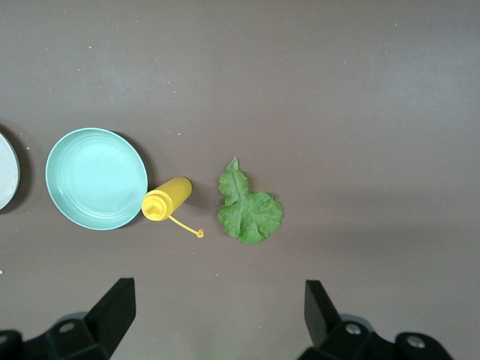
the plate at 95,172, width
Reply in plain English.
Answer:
The real width of the plate at 95,172 is roughly 19.5 cm.
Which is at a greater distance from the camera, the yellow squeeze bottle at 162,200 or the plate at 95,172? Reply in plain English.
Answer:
Depth comparison of the yellow squeeze bottle at 162,200 and the plate at 95,172: the farther is the plate.
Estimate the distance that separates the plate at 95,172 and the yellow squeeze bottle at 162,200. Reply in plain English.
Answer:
Measured point to point, the plate at 95,172 and the yellow squeeze bottle at 162,200 are 23.1 cm apart.
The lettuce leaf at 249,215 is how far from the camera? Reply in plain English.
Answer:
From the viewpoint of this photo, the lettuce leaf at 249,215 is 56.3 cm away.
